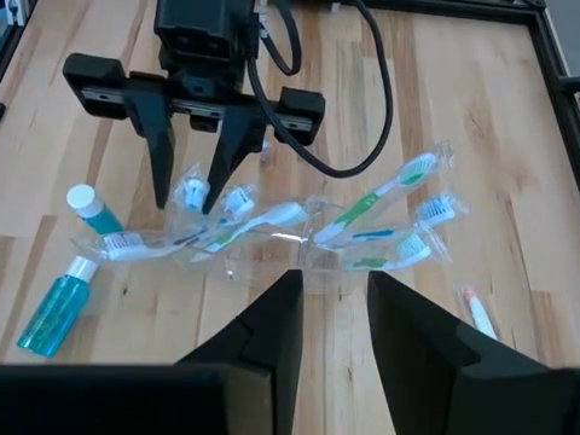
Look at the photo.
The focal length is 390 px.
Q: quick q: the surface at (517, 82) farther from cam than the surface at (343, 346)?
1) Yes 2) No
A: 1)
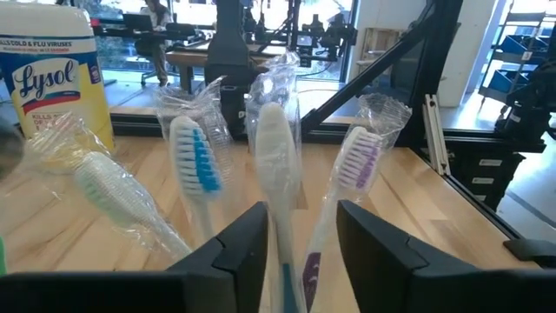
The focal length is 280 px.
Q: quick q: the surface at (62, 87) farther from cam than the surface at (154, 262)?
1) Yes 2) No
A: 1)
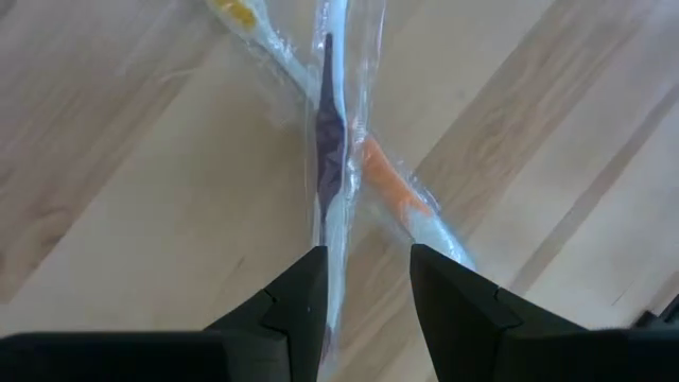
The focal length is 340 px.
Q: quick q: the surface at (31, 142) farther from cam than the surface at (520, 171)?
1) Yes 2) No
A: 2)
